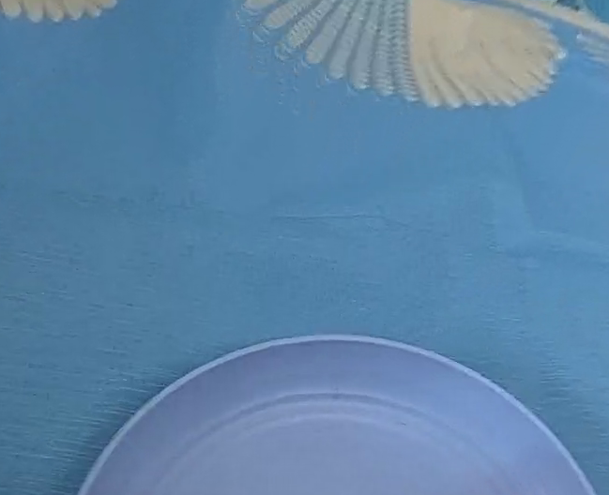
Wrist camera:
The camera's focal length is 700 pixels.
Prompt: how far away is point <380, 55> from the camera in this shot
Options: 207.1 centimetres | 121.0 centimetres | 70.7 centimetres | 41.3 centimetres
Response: 41.3 centimetres

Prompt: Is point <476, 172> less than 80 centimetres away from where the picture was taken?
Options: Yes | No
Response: Yes

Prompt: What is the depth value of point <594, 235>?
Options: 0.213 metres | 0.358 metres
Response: 0.358 metres

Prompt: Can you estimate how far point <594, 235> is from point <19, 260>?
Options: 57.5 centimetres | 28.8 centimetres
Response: 28.8 centimetres

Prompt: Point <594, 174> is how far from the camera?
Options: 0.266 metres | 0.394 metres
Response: 0.394 metres

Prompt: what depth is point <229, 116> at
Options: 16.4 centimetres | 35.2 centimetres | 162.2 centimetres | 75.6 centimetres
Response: 35.2 centimetres

